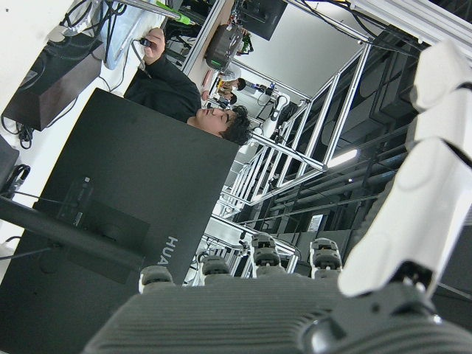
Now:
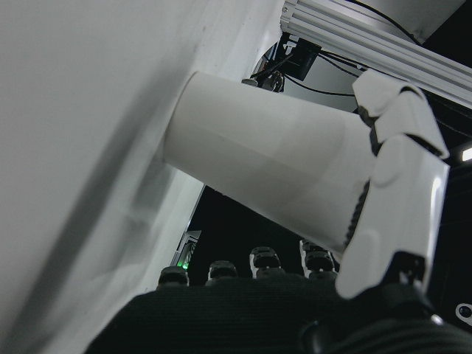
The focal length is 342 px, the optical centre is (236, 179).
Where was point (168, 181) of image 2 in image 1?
out of view
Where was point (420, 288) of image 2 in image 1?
on the gripper
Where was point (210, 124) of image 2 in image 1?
out of view
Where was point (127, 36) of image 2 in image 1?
out of view
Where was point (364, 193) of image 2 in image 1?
on the gripper
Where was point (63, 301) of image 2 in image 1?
out of view
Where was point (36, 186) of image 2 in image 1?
out of view
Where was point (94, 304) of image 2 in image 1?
out of view
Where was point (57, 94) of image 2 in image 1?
out of view
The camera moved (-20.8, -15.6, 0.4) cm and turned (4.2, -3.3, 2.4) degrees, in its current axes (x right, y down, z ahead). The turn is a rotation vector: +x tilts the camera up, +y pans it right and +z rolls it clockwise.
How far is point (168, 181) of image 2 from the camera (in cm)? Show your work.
Match in image 1: out of view, so can't triangulate
Depth ≈ 22.0 cm
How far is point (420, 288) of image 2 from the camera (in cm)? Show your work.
Match in image 1: it moves with the camera, so can't triangulate
Depth ≈ 7.1 cm
